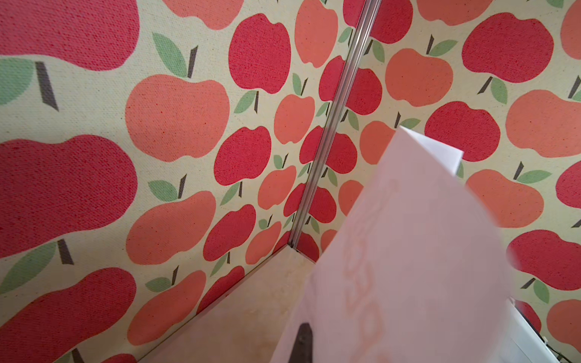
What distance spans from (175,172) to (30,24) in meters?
0.237

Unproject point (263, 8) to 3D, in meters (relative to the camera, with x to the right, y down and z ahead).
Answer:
(-0.047, -0.297, 0.485)

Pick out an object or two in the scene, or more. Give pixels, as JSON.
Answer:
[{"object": "paper", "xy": [406, 283]}]

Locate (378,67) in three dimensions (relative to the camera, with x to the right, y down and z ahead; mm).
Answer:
(273, -330, 774)

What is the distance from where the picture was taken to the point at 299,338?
8.1 cm

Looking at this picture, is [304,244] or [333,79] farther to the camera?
[304,244]

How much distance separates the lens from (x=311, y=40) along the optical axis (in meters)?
0.634

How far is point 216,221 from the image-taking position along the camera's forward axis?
608 millimetres

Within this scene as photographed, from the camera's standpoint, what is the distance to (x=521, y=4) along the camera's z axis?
573mm

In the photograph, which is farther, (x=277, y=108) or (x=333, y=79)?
(x=333, y=79)

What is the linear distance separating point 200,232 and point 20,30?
15.65 inches

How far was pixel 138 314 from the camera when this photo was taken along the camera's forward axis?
0.514 m

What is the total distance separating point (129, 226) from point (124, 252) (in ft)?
0.146

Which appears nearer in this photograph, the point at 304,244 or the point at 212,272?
the point at 212,272

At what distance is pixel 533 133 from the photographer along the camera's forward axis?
0.596 meters

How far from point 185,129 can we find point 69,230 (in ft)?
0.662

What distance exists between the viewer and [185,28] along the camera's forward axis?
1.257ft

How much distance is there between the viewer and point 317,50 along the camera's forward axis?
666mm
